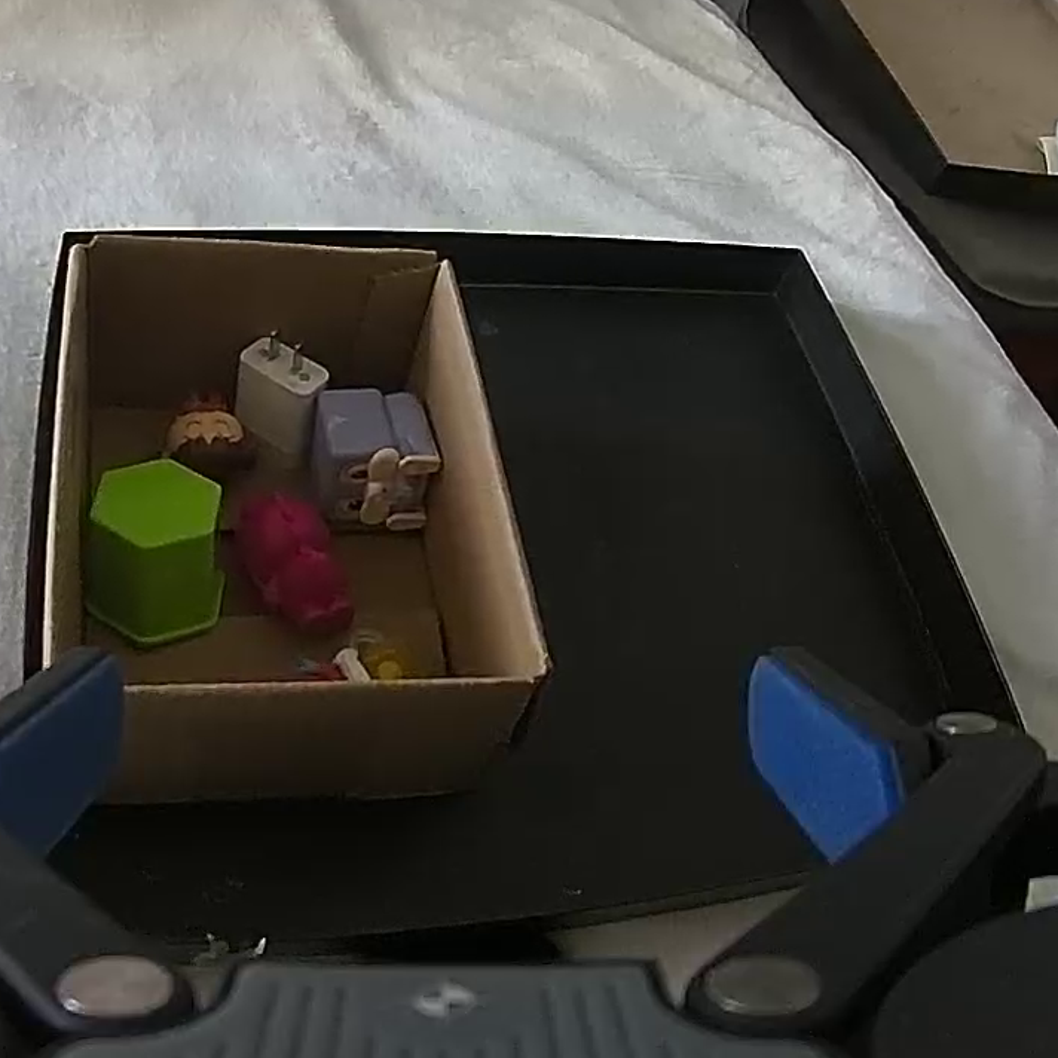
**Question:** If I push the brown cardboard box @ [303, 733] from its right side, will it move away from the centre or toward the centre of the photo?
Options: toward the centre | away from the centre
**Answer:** away from the centre

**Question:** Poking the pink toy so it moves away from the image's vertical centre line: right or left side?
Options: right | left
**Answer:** right

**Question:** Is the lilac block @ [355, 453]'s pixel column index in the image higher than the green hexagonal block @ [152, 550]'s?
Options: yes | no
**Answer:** yes

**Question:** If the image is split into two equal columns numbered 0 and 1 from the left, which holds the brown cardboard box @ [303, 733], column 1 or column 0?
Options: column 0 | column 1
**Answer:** column 0

